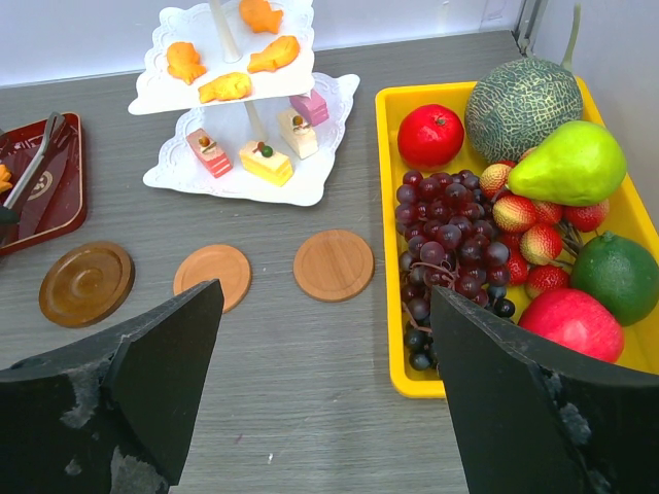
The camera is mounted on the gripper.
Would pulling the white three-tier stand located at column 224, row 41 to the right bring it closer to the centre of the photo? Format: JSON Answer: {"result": "yes"}
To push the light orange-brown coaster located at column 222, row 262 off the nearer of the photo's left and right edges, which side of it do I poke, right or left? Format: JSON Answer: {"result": "right"}
